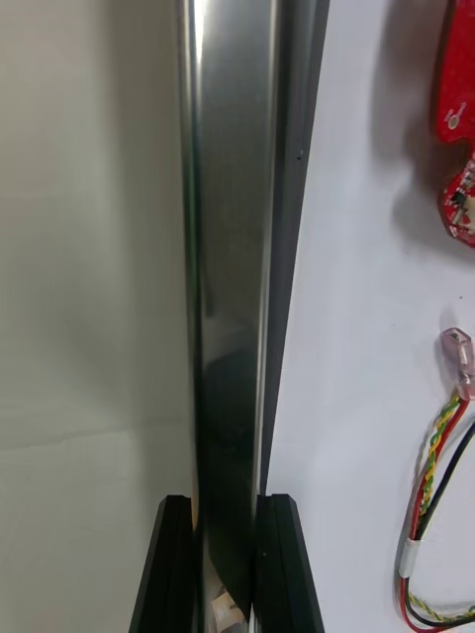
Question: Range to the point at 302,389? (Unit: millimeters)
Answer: 119 millimeters

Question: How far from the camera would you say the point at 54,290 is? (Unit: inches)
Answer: 3.6 inches

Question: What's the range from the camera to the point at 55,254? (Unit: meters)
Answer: 0.088 meters

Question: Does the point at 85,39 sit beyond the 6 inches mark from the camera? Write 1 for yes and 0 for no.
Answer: 0

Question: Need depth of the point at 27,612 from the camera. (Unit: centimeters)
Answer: 13.2 centimeters

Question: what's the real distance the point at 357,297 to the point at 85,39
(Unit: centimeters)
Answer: 8.7 centimeters

